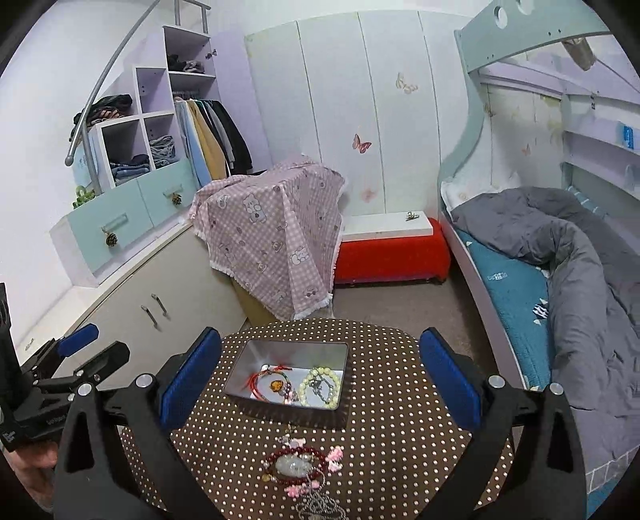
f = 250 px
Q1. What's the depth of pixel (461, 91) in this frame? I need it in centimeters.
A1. About 109.6 cm.

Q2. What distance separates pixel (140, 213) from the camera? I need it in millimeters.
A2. About 833 mm.

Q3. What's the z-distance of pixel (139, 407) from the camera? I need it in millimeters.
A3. About 49 mm.

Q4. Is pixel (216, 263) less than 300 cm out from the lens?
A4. Yes.

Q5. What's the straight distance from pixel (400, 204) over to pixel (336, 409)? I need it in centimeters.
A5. About 158.6 cm.

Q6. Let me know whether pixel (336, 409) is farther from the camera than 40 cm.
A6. No.

